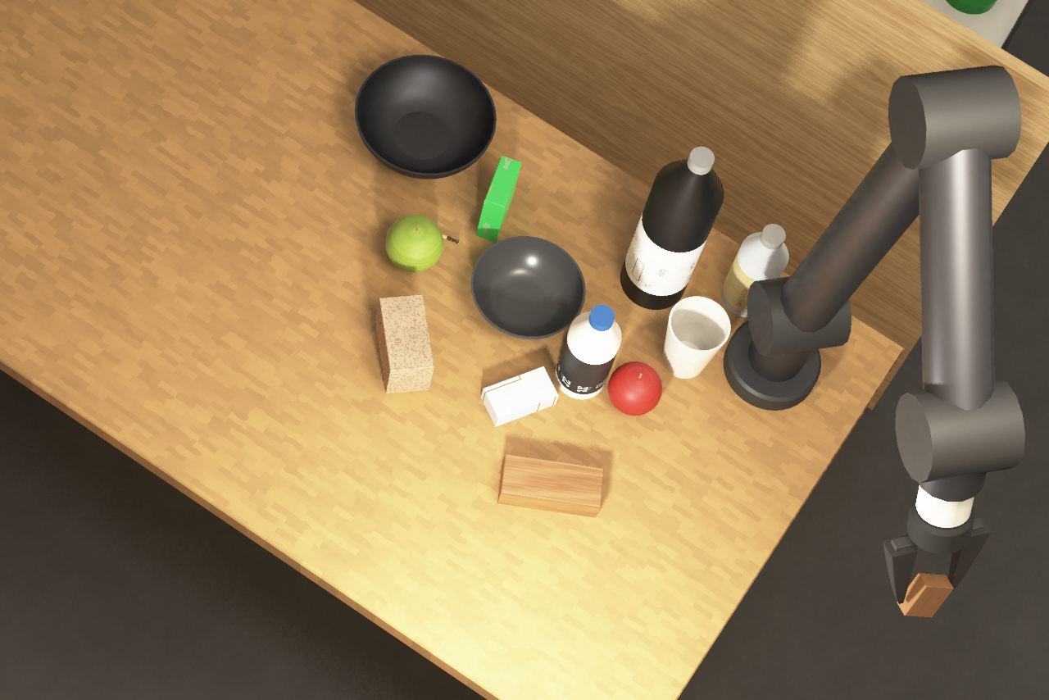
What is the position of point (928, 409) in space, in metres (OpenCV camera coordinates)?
(0.409, 0.060, 2.254)

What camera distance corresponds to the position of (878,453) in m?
3.710

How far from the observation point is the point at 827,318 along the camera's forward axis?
2.682 metres

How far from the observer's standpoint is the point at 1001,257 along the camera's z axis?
154.17 inches

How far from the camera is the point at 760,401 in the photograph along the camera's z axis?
2.851 m

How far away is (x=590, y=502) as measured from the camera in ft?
8.984

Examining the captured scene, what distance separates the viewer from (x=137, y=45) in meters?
2.985

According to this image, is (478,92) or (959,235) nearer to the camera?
(959,235)

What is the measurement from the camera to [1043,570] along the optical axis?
11.993 feet

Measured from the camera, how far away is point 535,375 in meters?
2.817

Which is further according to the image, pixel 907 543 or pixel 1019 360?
pixel 1019 360

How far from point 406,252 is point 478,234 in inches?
4.99

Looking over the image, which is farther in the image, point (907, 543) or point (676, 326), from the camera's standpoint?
point (676, 326)

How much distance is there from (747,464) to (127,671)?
3.565 ft

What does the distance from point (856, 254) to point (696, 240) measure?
0.310 m

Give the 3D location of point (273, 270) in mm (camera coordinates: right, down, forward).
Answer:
(-322, -101, 2862)

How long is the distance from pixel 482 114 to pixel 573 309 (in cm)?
30.8
